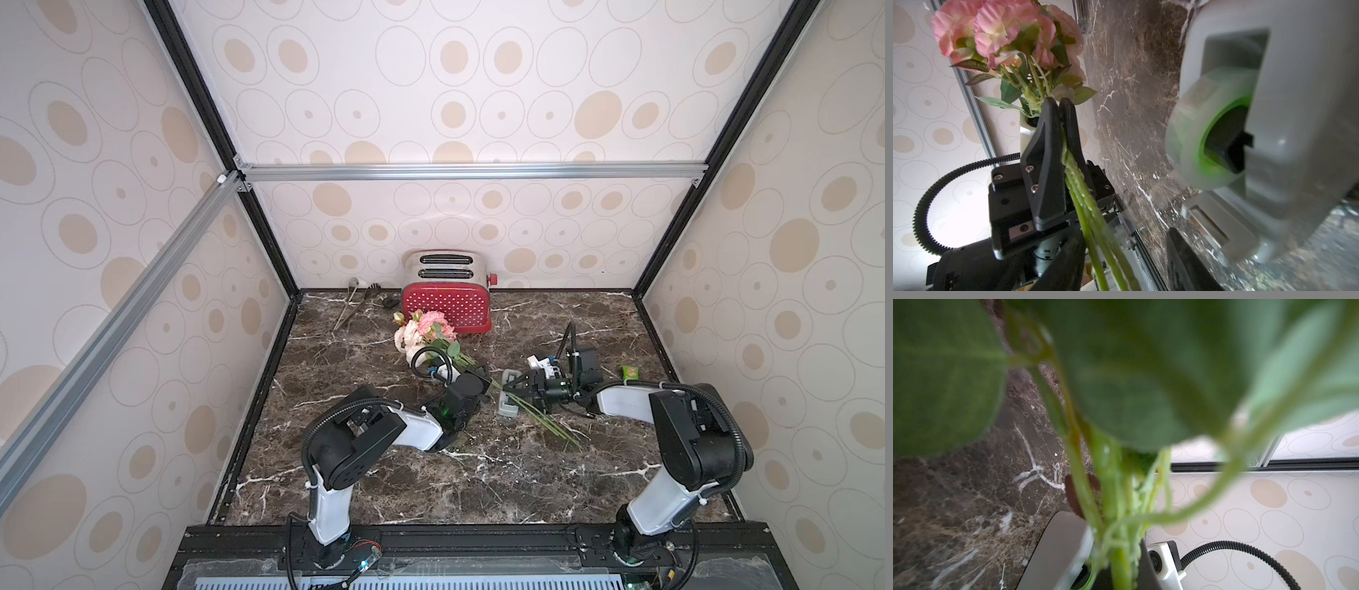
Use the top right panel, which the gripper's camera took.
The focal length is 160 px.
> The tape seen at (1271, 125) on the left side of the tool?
No.
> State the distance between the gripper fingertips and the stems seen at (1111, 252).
I estimate 11 millimetres.
